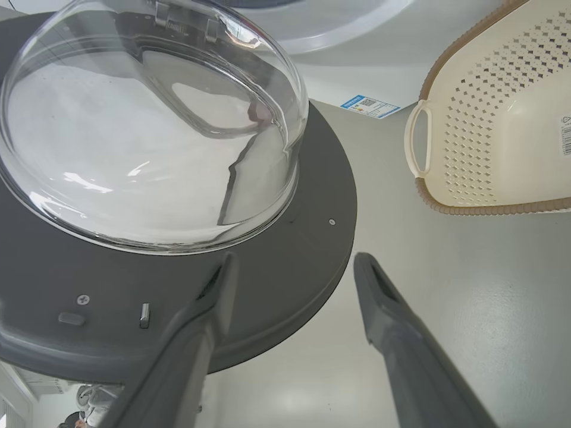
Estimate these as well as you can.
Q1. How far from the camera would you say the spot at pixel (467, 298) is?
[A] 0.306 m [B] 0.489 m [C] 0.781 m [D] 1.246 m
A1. [B] 0.489 m

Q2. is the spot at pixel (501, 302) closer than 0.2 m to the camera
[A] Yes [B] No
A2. [B] No

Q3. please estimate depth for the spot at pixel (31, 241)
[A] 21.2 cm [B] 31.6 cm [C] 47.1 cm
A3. [A] 21.2 cm

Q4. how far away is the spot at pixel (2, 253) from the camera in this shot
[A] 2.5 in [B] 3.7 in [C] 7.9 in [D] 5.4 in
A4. [C] 7.9 in

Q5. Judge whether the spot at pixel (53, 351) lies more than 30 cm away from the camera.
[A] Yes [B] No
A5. [B] No

